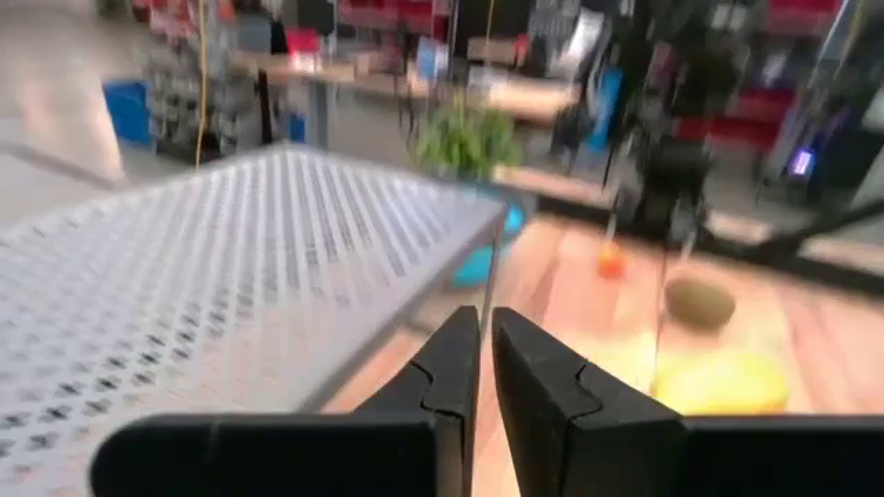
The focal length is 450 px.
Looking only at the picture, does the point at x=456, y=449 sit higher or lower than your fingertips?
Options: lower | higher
lower
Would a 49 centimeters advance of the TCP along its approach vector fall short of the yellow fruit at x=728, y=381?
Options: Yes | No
No
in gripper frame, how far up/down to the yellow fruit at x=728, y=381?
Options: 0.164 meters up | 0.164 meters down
0.164 meters down
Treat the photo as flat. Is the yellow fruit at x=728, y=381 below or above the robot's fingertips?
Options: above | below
below
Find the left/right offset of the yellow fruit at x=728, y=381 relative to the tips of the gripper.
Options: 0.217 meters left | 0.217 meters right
0.217 meters right
